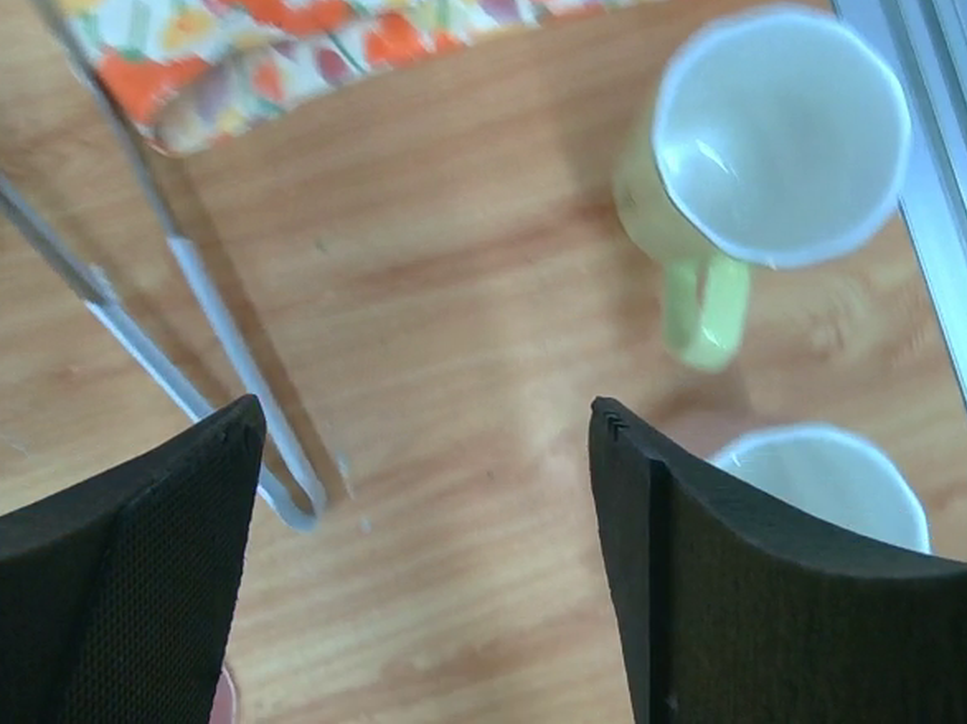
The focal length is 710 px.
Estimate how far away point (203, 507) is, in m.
0.112
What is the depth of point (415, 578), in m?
0.340
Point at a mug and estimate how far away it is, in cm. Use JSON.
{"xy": [763, 162], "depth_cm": 30.5}
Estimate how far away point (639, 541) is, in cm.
11.2
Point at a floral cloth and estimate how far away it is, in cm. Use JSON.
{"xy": [228, 22], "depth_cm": 31.5}
